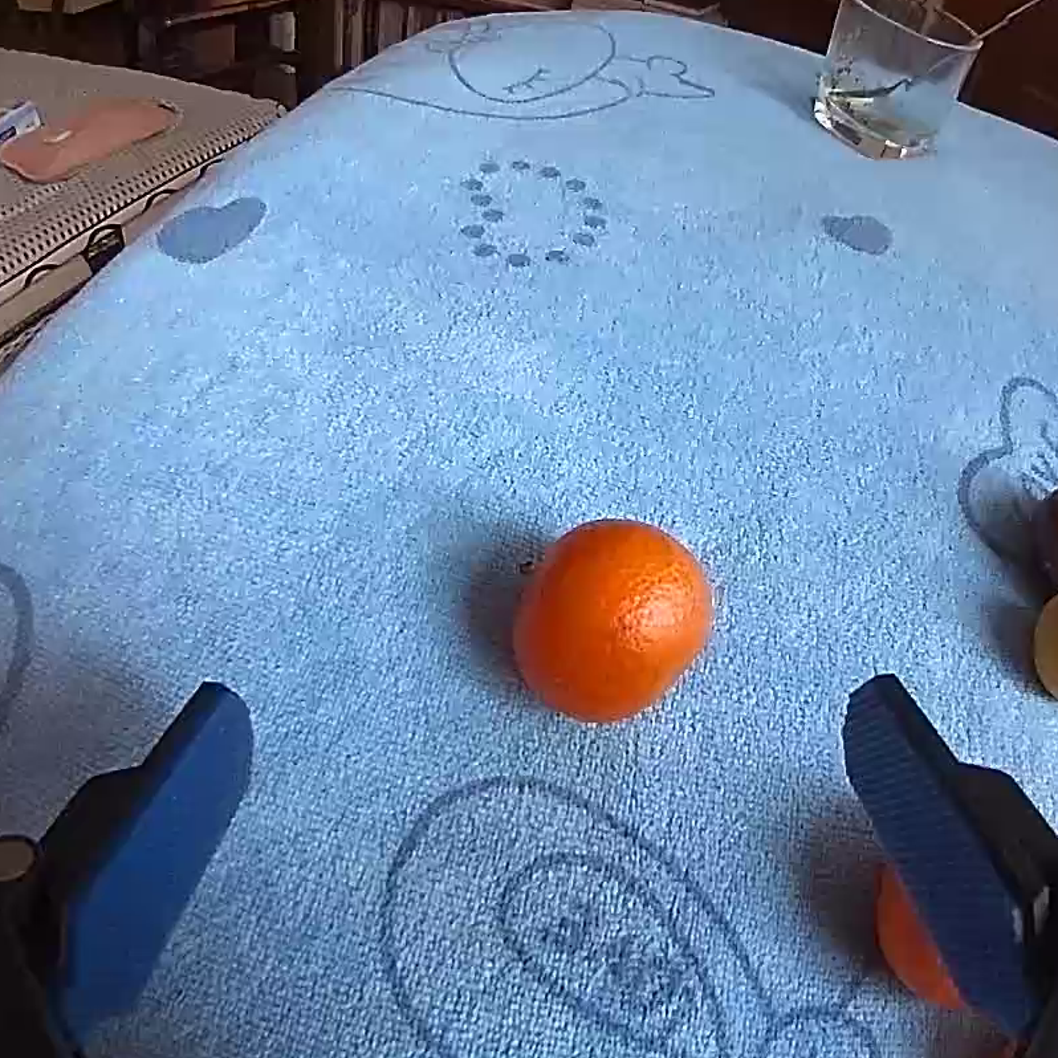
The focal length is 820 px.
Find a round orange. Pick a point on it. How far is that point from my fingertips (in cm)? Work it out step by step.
Where the fingertips would meet: pixel (546, 674), depth ≈ 13.1 cm
Round orange: pixel (610, 619), depth ≈ 13.9 cm
Forward = object depth − fingertip depth = 13.9 − 13.1 = 0.8 cm
Right of the fingertips ≈ 1.1 cm
Down from the fingertips ≈ -0.8 cm
Straight-line distance = √(forward² + right² + down²) = √(0.8² + 1.1² + (-0.8)²) = 1.6 cm
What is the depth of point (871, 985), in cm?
12.3
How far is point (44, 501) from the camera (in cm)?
16.4
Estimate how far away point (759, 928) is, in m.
0.13
